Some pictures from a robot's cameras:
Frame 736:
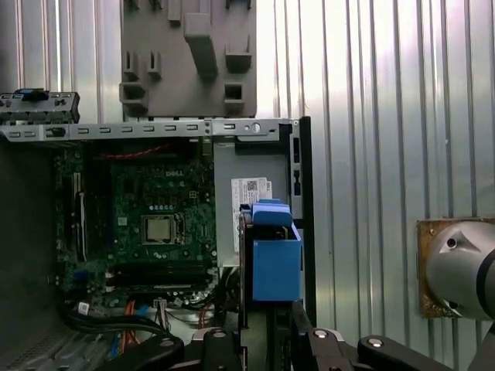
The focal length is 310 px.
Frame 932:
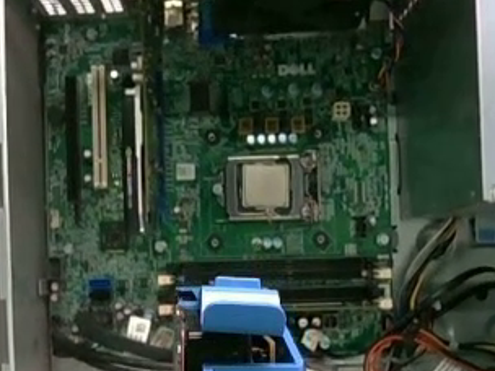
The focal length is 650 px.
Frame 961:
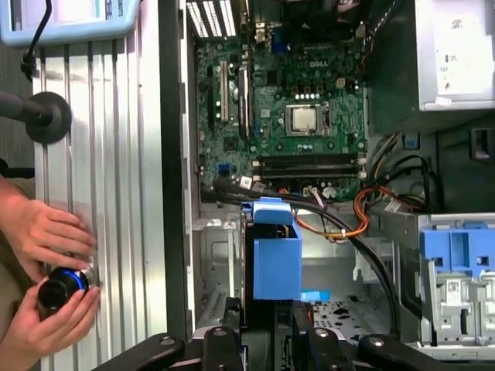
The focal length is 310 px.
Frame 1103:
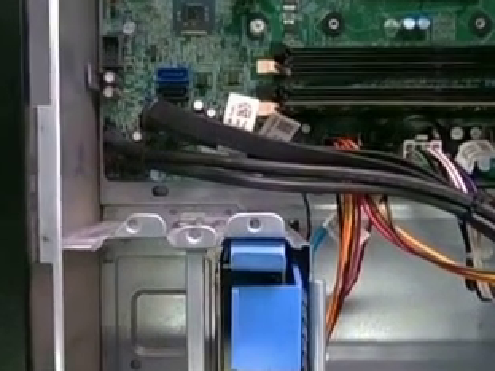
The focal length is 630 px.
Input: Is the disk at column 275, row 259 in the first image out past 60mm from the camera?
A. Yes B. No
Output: A
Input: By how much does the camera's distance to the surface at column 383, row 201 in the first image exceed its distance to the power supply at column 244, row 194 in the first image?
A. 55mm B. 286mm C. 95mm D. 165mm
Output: D
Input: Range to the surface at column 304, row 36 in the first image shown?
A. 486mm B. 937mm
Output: A
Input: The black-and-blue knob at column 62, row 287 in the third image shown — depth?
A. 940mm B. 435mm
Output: B
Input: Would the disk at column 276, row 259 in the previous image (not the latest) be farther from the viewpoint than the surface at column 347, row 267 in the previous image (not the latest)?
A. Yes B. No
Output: B
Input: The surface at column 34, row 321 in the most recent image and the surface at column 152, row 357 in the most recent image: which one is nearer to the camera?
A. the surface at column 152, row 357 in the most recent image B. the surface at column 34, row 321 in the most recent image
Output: B
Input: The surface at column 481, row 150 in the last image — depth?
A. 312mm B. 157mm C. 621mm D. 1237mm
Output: A
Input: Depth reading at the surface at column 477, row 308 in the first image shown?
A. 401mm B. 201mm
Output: A
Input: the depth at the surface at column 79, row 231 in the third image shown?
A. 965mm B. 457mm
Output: B
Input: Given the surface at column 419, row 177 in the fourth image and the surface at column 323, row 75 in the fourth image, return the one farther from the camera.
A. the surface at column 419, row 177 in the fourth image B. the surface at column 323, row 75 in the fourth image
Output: B
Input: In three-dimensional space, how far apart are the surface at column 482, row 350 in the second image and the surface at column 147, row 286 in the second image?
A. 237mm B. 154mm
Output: A
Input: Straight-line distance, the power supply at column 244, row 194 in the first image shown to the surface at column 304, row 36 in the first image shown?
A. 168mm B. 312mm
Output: B
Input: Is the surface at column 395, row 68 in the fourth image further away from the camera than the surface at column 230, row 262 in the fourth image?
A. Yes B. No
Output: A
